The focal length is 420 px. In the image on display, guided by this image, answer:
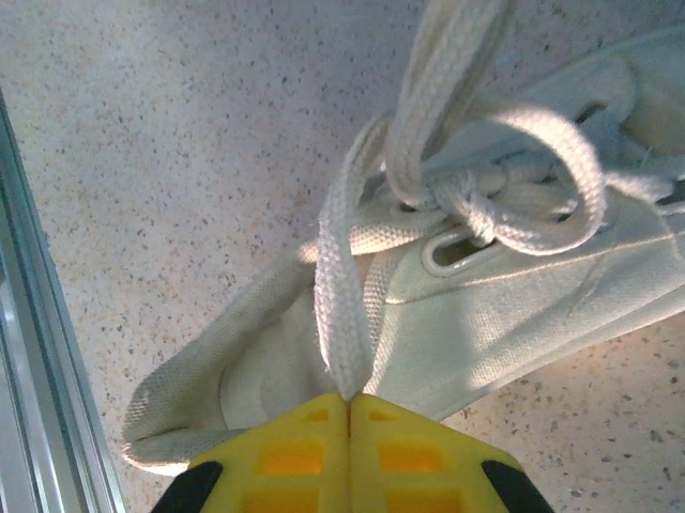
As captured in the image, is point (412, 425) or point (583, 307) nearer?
point (412, 425)

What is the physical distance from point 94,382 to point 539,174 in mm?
253

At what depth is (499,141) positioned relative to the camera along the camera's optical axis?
0.393ft

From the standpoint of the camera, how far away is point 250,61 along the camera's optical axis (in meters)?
0.252

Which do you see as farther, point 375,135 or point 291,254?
point 291,254

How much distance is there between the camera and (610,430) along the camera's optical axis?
0.500 feet

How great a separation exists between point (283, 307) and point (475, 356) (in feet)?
0.199

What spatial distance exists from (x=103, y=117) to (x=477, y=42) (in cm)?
29.5

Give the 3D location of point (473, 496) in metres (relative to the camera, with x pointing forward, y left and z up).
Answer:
(0.055, -0.017, -0.031)

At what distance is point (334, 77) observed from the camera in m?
0.228

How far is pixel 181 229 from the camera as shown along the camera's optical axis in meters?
0.242

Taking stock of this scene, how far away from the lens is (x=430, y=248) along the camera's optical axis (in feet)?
0.357

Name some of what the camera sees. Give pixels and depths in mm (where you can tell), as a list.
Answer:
- knot (462,213): 103 mm
- laces (344,289)

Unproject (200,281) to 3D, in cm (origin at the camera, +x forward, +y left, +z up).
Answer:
(22.9, 7.9, -1.1)

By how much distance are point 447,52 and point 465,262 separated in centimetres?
5.3

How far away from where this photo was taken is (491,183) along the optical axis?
0.110m

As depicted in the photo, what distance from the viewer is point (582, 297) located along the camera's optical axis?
0.375 feet

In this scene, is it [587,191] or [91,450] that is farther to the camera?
[91,450]
